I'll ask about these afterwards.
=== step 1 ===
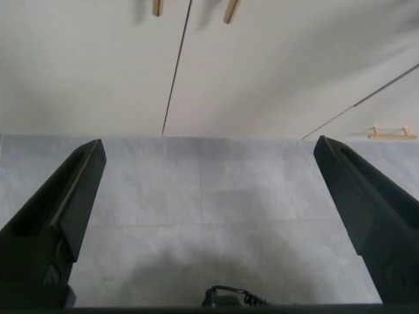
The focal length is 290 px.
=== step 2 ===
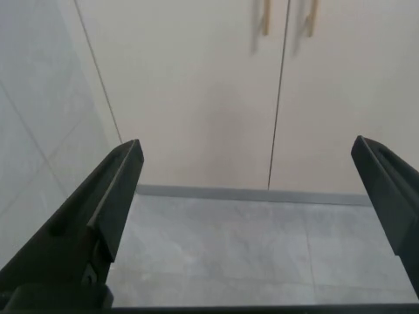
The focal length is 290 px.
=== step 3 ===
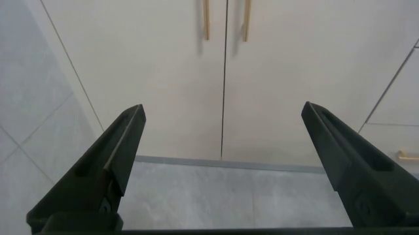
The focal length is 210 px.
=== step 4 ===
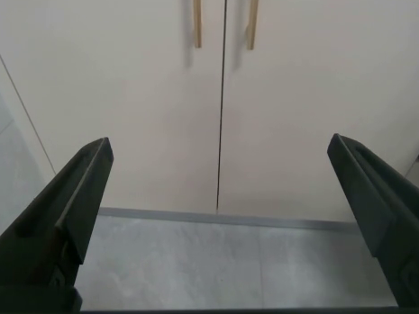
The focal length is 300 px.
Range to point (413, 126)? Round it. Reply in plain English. That's 52 cm.
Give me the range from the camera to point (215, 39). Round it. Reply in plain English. Point (215, 39) sits about 43 cm away.
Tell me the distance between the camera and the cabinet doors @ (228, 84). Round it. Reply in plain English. The cabinet doors @ (228, 84) sit about 47 cm away.
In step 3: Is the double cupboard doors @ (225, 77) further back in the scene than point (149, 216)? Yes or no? no
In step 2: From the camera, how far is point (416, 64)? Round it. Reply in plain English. The depth is 50 cm.
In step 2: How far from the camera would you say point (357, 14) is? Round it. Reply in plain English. Estimated at 46 cm.
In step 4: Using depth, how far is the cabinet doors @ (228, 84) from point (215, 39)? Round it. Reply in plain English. Around 8 cm, point to point.
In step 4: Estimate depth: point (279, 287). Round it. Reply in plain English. It's 69 cm away.
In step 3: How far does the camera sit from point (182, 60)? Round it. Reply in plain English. I'd say 47 cm.
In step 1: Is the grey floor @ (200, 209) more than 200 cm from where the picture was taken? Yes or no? no
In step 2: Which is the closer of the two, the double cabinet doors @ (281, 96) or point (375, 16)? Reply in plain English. Point (375, 16) is closer to the camera.
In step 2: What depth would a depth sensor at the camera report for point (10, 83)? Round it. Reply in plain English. Looks like 45 cm.
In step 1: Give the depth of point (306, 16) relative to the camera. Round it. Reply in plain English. Depth: 30 cm.
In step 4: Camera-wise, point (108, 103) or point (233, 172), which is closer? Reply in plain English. Point (108, 103) sits closer.
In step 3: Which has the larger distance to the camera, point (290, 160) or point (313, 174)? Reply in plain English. Point (313, 174), I'd say.
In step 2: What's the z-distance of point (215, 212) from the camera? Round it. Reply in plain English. That's 85 cm.
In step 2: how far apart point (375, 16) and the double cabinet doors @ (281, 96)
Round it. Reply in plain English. I'd say 21 cm.
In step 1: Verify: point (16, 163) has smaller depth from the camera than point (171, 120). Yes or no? no
